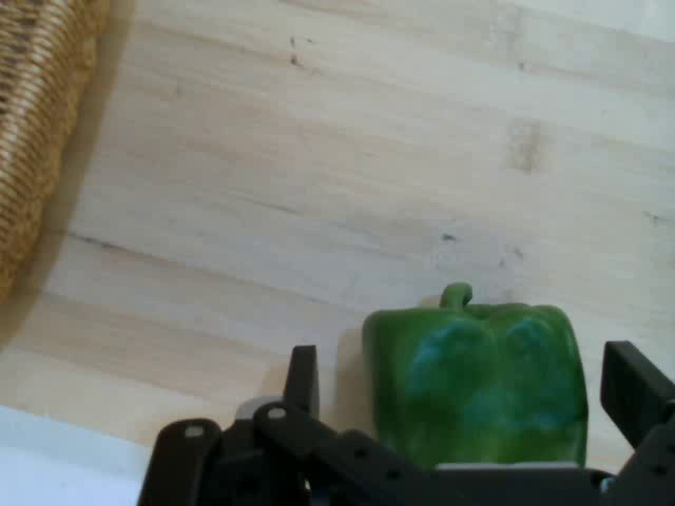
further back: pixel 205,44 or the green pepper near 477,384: Pixel 205,44
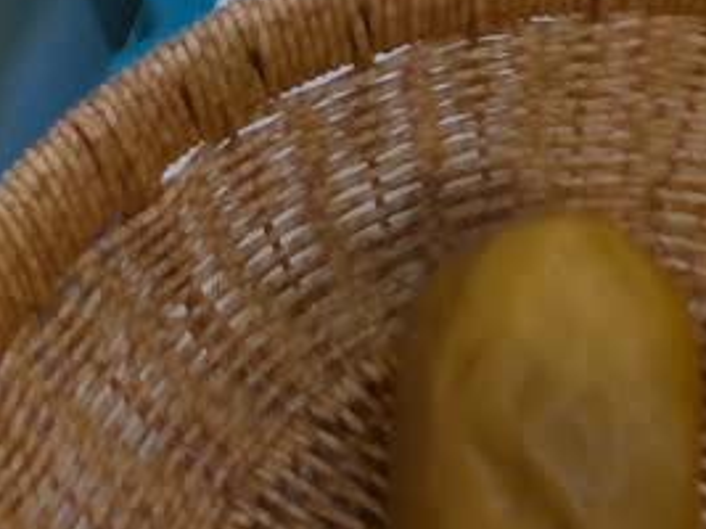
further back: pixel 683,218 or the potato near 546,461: Pixel 683,218
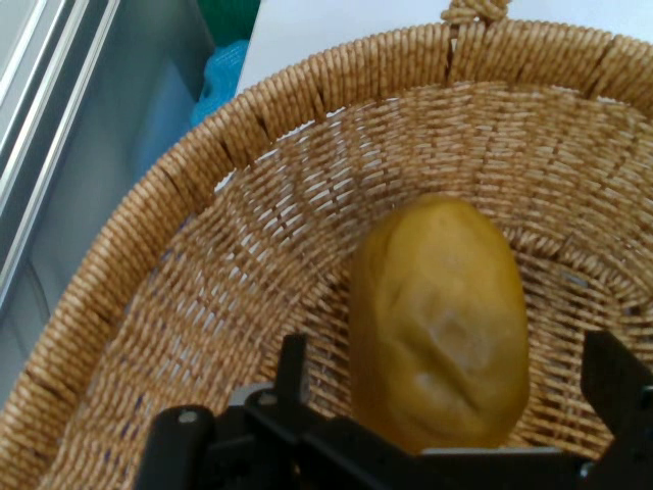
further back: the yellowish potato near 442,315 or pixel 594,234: Pixel 594,234
